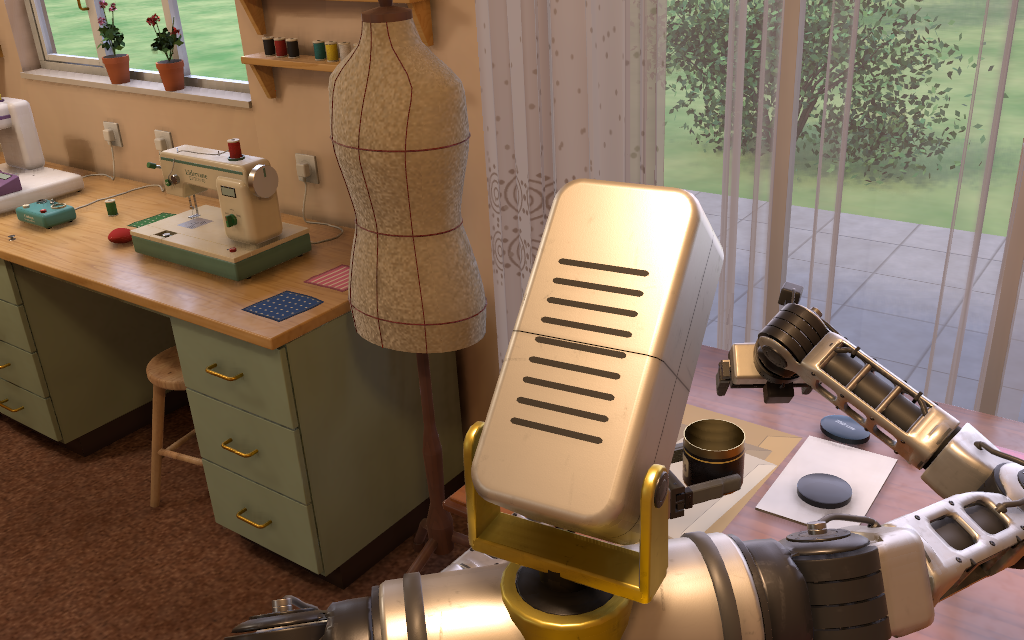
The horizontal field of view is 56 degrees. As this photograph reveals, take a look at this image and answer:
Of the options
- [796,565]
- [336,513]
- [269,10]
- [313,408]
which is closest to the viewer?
[796,565]

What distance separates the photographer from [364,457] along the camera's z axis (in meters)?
2.501

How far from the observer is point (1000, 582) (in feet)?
4.373

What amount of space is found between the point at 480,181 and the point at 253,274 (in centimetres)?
63.8

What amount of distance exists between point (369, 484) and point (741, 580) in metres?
1.895

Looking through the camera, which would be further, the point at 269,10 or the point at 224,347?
the point at 269,10

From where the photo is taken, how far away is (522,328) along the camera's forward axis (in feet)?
2.340

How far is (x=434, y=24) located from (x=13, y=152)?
1861 mm

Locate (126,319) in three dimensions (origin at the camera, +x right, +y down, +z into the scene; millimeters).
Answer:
(-1299, -2, 3237)

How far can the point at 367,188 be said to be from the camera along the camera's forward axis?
194.3cm

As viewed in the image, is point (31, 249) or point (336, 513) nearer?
point (336, 513)

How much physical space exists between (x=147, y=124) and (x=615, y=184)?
2892 mm

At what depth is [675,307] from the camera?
0.679 m

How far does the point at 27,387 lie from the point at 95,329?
27.9cm

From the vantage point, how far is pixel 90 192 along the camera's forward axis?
3.303 metres

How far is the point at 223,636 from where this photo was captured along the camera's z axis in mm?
2413

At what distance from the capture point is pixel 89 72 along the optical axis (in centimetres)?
346.5

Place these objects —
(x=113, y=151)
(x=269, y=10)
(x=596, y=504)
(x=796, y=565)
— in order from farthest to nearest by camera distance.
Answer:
1. (x=113, y=151)
2. (x=269, y=10)
3. (x=796, y=565)
4. (x=596, y=504)

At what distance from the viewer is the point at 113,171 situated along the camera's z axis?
3.404m

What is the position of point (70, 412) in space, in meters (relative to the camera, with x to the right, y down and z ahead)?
(-1.443, 0.302, 3.141)

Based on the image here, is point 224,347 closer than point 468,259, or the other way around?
point 468,259

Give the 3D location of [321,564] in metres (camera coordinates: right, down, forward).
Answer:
(-0.487, 0.625, 2.456)

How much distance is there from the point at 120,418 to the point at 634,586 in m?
2.985
